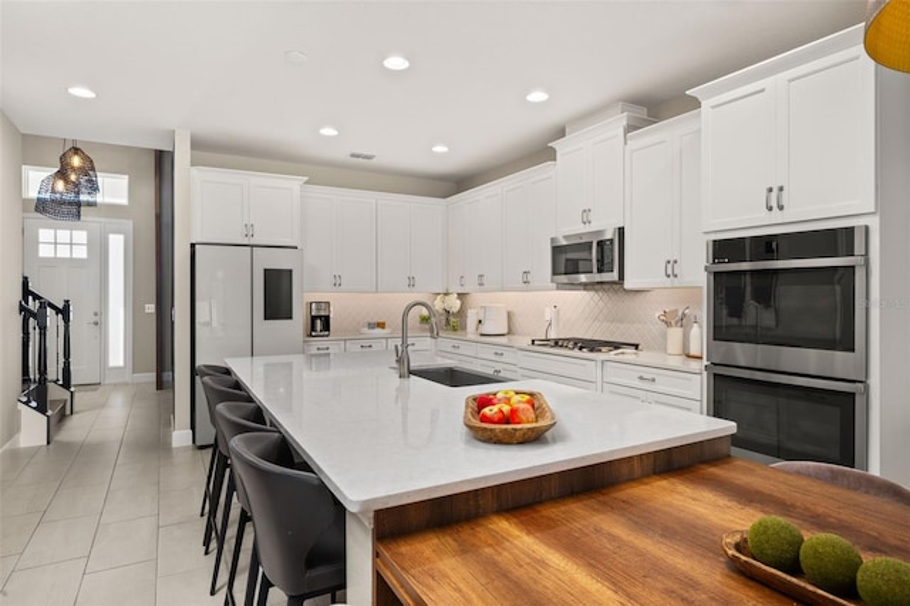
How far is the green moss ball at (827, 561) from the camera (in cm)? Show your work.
Endpoints: (834, 534), (834, 595)
Physical size ~ 10.0 cm
Size in the image = 595 - 534 = 61 px
Focal length ~ 520 px
Depth = focal length * physical size / size in the image = 520 * 10.0 / 61 = 85.2 cm
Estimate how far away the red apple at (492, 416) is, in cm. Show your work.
Endpoints: (478, 415), (506, 415)
Physical size ~ 8.5 cm
Size in the image = 506 - 478 = 28 px
Depth = focal length * physical size / size in the image = 520 * 8.5 / 28 = 157.9 cm
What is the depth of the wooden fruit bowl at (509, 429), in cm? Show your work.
Endpoints: (463, 420), (556, 417)
Physical size ~ 26.6 cm
Size in the image = sqrt((556 - 463)**2 + (420 - 417)**2) = 93 px
Depth = focal length * physical size / size in the image = 520 * 26.6 / 93 = 148.7 cm
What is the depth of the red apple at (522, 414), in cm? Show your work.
Endpoints: (509, 415), (536, 415)
Physical size ~ 8.0 cm
Size in the image = 536 - 509 = 27 px
Depth = focal length * physical size / size in the image = 520 * 8.0 / 27 = 154.1 cm
